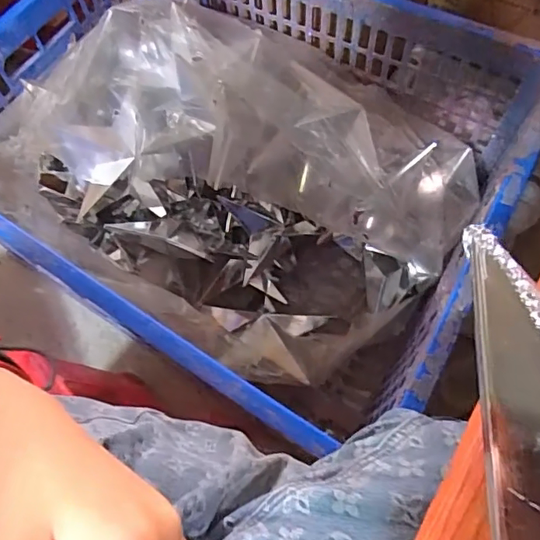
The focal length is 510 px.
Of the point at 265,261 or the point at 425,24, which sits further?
the point at 265,261

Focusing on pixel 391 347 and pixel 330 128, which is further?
pixel 391 347

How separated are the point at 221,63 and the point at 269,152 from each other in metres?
0.152

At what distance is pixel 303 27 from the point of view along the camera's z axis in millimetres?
851

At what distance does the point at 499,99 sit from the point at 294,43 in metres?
0.358

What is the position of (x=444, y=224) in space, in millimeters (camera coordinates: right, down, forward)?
(269, -78, 797)

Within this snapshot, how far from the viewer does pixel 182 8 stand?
0.785 meters

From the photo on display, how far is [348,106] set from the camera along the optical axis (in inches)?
30.67

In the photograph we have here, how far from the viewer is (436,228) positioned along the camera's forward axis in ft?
2.642

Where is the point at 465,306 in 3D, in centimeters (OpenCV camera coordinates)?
(20.6, 3.3, 56.1)

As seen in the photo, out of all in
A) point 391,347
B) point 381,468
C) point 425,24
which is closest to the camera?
point 381,468

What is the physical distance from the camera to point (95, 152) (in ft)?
2.560

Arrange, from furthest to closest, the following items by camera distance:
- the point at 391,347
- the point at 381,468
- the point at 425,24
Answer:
the point at 391,347
the point at 425,24
the point at 381,468

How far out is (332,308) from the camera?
98.8 centimetres

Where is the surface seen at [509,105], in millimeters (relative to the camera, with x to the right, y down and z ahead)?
(374, -264, 788)

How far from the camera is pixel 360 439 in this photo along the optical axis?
38.1 centimetres

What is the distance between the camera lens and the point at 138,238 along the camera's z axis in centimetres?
80.5

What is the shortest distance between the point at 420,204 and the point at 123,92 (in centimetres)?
52.1

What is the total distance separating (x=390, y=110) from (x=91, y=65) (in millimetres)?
491

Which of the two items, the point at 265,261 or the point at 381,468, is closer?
the point at 381,468

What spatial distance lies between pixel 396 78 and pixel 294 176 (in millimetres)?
283

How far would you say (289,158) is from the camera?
75.0 cm

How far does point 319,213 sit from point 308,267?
0.234 m
